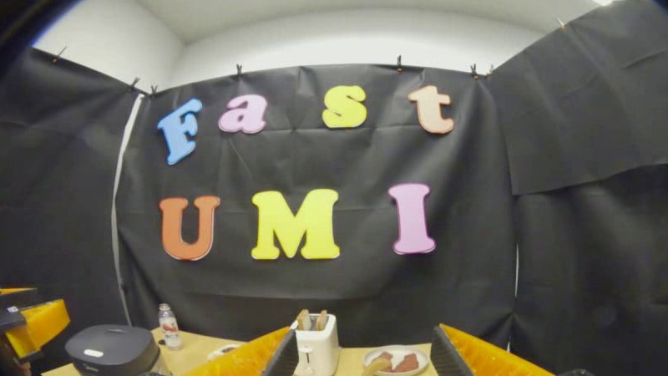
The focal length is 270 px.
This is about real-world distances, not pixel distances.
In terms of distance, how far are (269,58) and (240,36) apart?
0.46 metres

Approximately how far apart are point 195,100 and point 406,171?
3.751 ft

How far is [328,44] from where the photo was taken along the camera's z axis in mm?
1390

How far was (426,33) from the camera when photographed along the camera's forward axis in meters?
1.42

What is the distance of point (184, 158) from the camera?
45.13 inches

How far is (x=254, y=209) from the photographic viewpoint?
1.07m

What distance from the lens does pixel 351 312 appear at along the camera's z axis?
0.92 meters

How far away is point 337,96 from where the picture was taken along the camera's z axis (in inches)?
47.93

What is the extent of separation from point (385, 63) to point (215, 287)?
1.48 m

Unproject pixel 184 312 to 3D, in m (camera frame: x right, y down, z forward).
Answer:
(-0.694, 0.590, 0.937)

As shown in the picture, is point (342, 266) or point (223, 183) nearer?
point (342, 266)

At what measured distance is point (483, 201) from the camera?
987 mm

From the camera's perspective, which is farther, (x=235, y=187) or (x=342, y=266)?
(x=235, y=187)

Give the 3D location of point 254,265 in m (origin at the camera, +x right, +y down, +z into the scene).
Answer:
(-0.327, 0.340, 1.003)

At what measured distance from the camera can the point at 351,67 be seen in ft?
4.16

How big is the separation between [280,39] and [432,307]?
72.24 inches

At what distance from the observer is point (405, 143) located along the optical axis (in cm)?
110.5

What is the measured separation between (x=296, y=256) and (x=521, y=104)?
4.117 feet

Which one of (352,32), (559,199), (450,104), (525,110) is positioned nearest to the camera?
(559,199)

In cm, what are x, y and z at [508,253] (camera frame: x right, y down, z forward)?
(72.3, 28.6, 90.7)

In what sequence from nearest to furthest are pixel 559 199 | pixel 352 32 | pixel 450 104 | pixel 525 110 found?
1. pixel 559 199
2. pixel 525 110
3. pixel 450 104
4. pixel 352 32

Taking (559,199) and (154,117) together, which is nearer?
(559,199)

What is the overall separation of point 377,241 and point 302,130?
62.6cm
